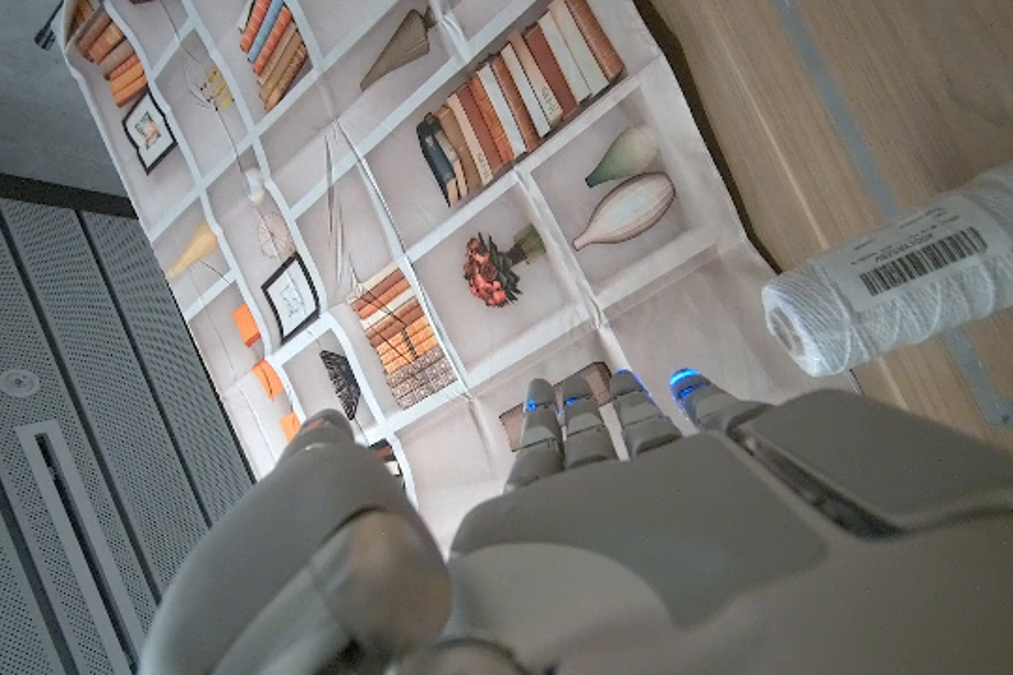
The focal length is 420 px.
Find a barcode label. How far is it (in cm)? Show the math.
Position in the image: (946, 237)
Opposite edges: (897, 223), (927, 284)
Apparent size = √((927 - 897)² + (284 - 223)²) = 68 px
Physical size ≈ 2.6 cm
Depth = focal length × physical size / apparent size = 420 × 2.6 / 68 = 16.1 cm
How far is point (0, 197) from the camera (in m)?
1.20
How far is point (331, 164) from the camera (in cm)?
63.5
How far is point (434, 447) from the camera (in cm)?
63.1
